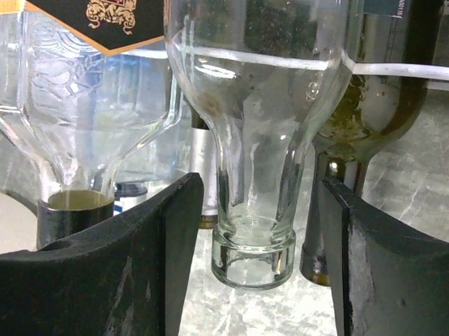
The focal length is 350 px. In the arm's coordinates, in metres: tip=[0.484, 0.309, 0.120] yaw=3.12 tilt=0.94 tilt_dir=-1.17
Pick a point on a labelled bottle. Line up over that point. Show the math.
Labelled bottle: at (77, 69)
Spot straight below the gripper: (259, 184)
Gap right in the image ≈ -0.033 m
Gap up in the image ≈ 0.043 m
Image right, in the arm's axes = (cos(yaw), sin(yaw)) = (cos(3.12), sin(3.12)) = (-1.000, 0.022)
Image up, in the arm's axes = (-sin(yaw), cos(yaw)) = (-0.022, -1.000)
Move = gap right * image right + gap up * image up = -0.033 * (-1.000, 0.022) + 0.043 * (-0.022, -1.000) = (0.032, -0.044) m
New position = tip + move = (0.484, 0.309) + (0.032, -0.044) = (0.516, 0.265) m
Length of the move = sqrt(0.032^2 + (-0.044)^2) = 0.054 m
Lined up before the move (within 0.02 m)? 0.054 >= 0.02, so no
